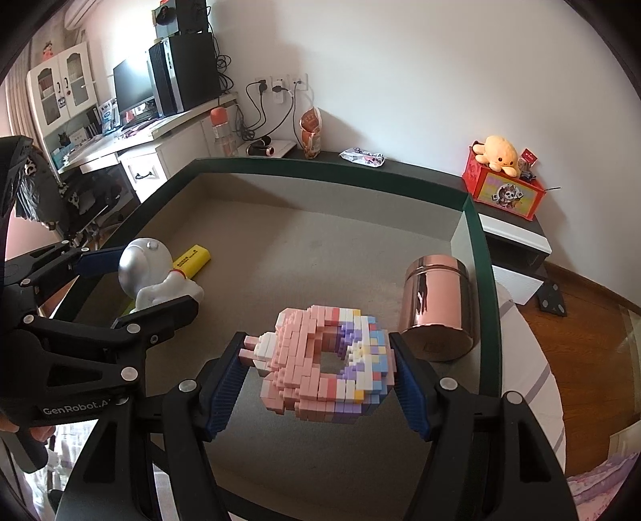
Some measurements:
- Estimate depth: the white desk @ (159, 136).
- around 644 millimetres
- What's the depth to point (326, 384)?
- around 80 millimetres
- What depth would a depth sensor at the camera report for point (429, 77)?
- around 662 millimetres
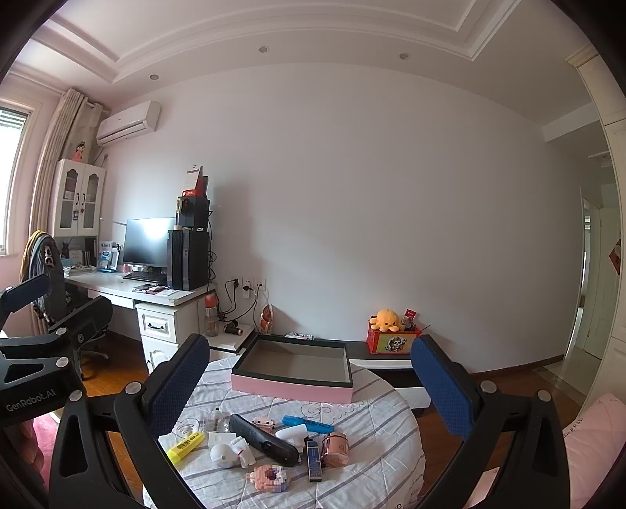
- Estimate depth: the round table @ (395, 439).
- around 357 millimetres
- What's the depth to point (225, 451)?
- around 272 millimetres
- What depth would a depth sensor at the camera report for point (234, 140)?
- around 1590 millimetres
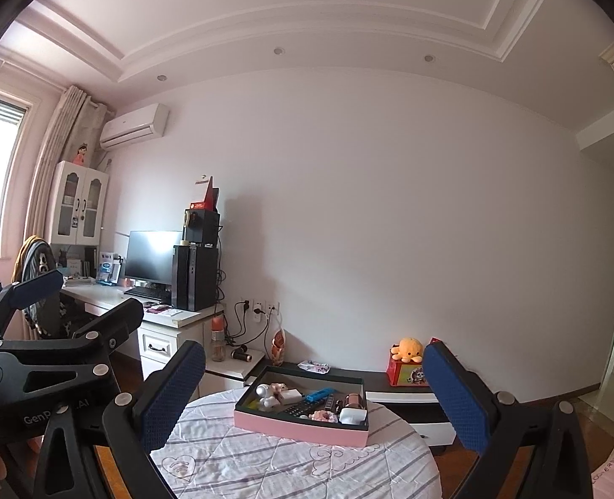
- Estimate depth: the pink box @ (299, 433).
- around 430 millimetres
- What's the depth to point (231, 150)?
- around 1752 millimetres
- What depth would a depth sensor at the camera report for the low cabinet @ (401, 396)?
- around 1157 millimetres
